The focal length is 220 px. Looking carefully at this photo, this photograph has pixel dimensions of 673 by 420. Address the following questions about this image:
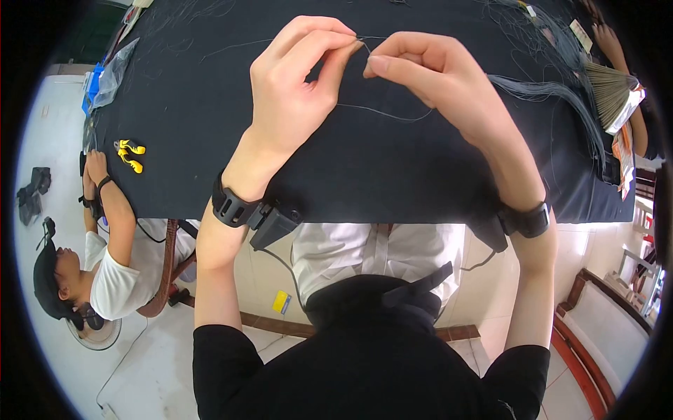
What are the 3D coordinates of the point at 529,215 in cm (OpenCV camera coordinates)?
(17.8, -0.1, 14.7)

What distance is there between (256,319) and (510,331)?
53.24 inches

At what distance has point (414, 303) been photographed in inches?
14.63

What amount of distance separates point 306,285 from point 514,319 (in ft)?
1.266

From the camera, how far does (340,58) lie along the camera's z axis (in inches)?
4.65

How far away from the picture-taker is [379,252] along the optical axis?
431 millimetres

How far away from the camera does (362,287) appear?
0.392 meters

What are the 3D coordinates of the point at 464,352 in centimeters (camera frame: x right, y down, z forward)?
(59.3, 66.0, 76.6)

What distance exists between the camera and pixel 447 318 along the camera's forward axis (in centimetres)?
95.6

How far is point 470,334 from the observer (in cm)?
85.1

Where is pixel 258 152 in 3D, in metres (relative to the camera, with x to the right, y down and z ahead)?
(-0.067, -0.051, 0.157)

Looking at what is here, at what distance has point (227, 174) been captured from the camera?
0.588 ft

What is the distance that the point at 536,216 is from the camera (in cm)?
14.2

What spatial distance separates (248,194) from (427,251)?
354 millimetres

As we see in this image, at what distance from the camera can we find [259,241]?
0.223 metres
